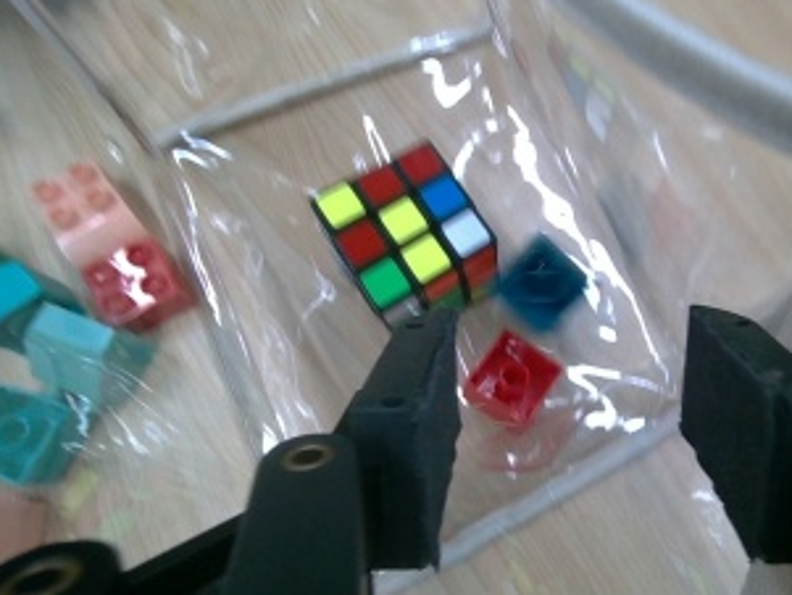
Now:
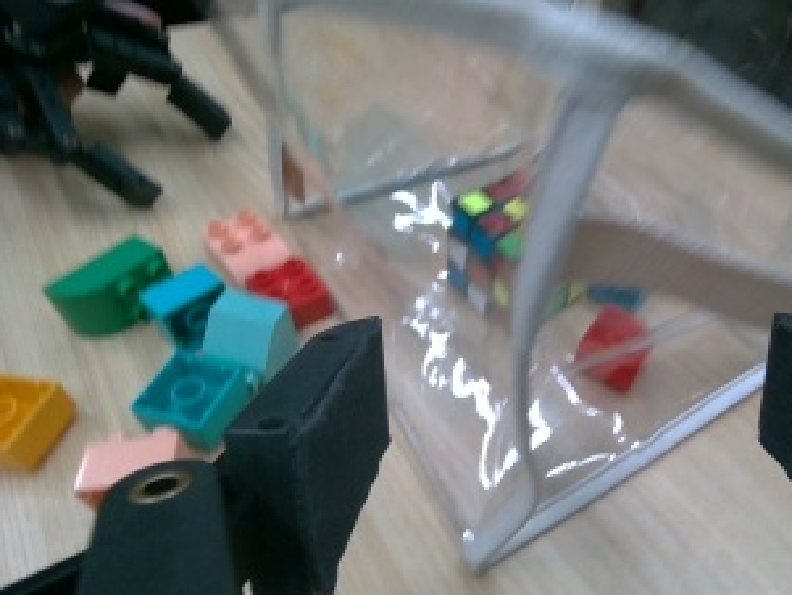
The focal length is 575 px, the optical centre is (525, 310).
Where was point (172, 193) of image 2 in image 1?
[8, 107]
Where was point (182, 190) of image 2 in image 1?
[20, 102]
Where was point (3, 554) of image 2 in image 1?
out of view
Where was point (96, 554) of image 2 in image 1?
on the gripper
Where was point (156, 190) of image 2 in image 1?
out of view
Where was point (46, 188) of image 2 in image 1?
out of view
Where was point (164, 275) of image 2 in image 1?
out of view
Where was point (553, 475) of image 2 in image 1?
hidden
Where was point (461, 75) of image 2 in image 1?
out of view
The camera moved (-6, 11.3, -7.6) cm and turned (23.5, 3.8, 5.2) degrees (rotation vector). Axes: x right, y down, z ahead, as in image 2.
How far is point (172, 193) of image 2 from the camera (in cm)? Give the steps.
In image 1: (8, 107)
Lens distortion: small
With the camera's turn undone = (8, 107) rotated by (-23.5, -3.8, -5.2) degrees = (-47, 395)
Shift in x = -47 - 172 = -219 px
Pixels from centre = -47 - 525 = -572 px
Depth = (focal length × move right - pixels from centre × move ahead) / shift = (575 × (-6) - (-572) × (-7.6)) / (-219) = (-3450 - 4347.2) / (-219) = -7797.2 / (-219) = 35.6 cm
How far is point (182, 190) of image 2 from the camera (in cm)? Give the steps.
In image 1: (20, 102)
Lens distortion: small
With the camera's turn undone = (20, 102) rotated by (-23.5, -3.8, -5.2) degrees = (-33, 389)
Shift in x = -33 - 182 = -215 px
Pixels from centre = -33 - 525 = -558 px
Depth = (focal length × move right - pixels from centre × move ahead) / shift = (575 × (-6) - (-558) × (-7.6)) / (-215) = (-3450 - 4240.8) / (-215) = -7690.8 / (-215) = 35.8 cm
